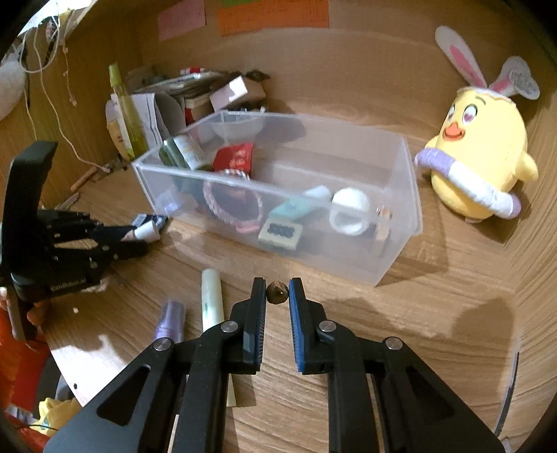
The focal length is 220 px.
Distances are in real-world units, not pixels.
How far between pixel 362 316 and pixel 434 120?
327mm

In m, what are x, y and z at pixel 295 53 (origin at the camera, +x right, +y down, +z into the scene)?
(0.031, -0.292, 0.277)

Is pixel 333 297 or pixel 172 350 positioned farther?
pixel 333 297

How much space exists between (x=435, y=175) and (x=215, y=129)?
0.303 m

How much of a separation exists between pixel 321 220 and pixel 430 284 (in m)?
0.128

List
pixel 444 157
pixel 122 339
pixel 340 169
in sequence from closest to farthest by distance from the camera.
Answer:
pixel 122 339
pixel 444 157
pixel 340 169

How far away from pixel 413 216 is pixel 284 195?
3.31 inches

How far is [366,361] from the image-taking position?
6.4cm

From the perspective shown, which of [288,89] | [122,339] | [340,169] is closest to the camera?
[122,339]

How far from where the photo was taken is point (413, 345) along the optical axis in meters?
0.123

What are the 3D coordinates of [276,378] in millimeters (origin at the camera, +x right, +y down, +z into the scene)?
(-1, 101, 119)

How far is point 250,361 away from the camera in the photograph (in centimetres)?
6.5

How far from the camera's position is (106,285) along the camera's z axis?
0.168 meters

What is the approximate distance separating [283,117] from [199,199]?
0.511ft

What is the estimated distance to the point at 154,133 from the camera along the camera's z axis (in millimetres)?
303

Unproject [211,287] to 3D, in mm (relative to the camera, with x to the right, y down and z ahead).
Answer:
(-51, 46, 155)

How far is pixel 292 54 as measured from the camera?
0.923 feet

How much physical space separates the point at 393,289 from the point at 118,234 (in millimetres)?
270

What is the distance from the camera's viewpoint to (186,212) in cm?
20.9

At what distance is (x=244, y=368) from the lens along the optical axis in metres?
0.065

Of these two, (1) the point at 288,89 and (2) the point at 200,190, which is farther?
(1) the point at 288,89

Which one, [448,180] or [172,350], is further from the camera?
[448,180]

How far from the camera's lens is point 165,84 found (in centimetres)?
28.0
